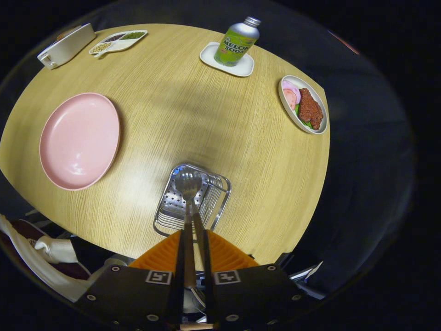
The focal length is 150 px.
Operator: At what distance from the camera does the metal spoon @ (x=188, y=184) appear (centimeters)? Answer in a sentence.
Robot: It's about 23.9cm away.
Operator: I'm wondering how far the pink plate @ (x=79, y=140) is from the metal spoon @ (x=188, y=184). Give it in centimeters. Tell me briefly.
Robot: Just about 23.3cm.
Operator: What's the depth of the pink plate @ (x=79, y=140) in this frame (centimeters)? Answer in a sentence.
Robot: The depth is 18.6cm.
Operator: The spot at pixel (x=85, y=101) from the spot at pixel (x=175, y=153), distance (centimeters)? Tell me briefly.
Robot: Just about 23.0cm.
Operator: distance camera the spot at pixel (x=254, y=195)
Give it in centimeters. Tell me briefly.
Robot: Estimated at 30.3cm.
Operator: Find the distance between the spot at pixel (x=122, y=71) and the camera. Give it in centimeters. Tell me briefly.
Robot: About 21.3cm from the camera.
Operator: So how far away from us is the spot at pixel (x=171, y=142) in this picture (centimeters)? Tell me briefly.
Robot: Approximately 25.3cm.
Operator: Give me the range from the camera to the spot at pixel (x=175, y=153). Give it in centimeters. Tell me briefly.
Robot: About 25.4cm.
